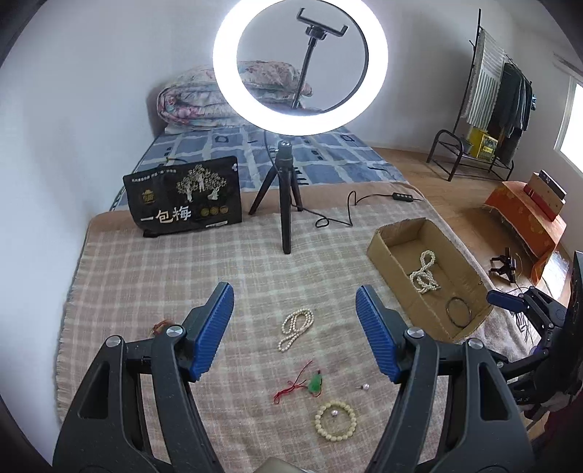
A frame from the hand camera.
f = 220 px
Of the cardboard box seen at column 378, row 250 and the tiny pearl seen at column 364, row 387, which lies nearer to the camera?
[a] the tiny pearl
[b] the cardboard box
[a]

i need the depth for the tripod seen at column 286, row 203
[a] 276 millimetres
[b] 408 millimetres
[b]

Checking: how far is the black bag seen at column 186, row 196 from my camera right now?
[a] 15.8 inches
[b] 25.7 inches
[a]

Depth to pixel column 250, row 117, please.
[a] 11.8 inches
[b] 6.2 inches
[a]

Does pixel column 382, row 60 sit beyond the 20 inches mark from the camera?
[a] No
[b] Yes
[a]

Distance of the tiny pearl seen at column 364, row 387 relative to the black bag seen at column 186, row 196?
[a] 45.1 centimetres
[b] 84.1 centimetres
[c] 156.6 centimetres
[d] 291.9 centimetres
[a]

